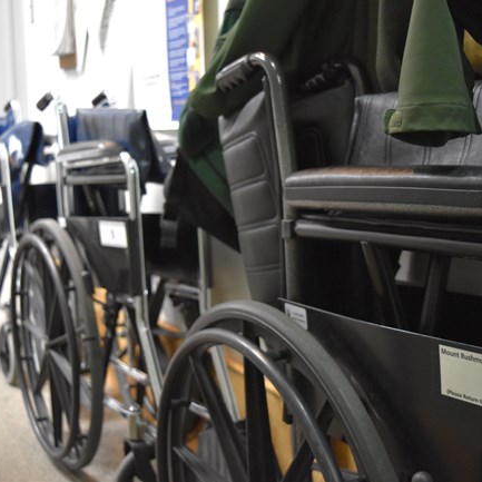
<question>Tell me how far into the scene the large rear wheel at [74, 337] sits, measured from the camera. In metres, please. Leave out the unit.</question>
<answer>2.557</answer>
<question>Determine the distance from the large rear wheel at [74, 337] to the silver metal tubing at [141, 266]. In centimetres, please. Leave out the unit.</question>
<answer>21.2</answer>
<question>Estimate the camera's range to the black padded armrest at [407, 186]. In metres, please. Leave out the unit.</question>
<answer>1.584</answer>
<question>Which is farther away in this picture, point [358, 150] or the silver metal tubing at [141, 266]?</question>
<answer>silver metal tubing at [141, 266]</answer>
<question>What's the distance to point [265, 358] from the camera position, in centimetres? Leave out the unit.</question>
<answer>174.8</answer>
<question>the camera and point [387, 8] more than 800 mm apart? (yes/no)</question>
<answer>yes</answer>
